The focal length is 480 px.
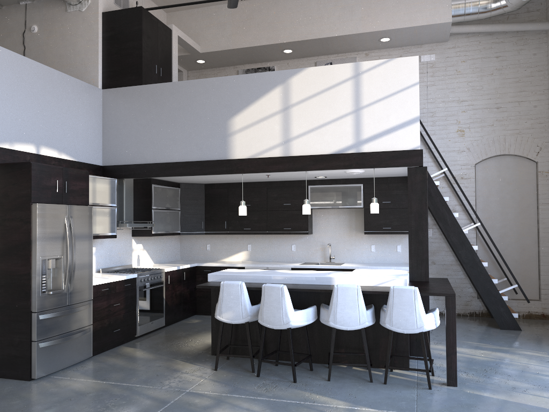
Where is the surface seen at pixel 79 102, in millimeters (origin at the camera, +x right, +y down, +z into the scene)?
(-2608, -1487, 6362)

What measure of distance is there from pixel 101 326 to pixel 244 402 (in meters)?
2.43

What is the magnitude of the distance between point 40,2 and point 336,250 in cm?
603

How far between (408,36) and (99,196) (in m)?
5.45

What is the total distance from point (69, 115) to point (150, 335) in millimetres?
3159

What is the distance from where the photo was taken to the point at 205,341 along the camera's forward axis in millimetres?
6262

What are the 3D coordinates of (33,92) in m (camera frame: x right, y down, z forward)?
(-2.84, -1.43, 5.60)

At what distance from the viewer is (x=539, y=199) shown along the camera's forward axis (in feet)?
24.9

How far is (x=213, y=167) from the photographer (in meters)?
6.26

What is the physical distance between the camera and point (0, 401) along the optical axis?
13.7ft

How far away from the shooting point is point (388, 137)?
564cm

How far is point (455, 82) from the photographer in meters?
8.00

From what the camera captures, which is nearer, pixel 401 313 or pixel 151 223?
pixel 401 313

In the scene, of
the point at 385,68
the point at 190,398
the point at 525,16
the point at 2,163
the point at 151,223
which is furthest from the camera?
the point at 525,16

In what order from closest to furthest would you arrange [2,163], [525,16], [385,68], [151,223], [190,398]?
[190,398] → [2,163] → [385,68] → [151,223] → [525,16]

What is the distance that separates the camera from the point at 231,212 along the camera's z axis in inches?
328

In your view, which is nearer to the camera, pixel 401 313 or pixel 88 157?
pixel 401 313

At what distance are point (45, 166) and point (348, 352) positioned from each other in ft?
12.3

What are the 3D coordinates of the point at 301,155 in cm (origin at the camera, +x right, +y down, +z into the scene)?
(33, -72, 592)

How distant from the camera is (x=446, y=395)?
423 cm

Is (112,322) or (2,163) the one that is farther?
(112,322)

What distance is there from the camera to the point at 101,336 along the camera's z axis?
571 centimetres

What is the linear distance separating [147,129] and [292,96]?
2.10 metres
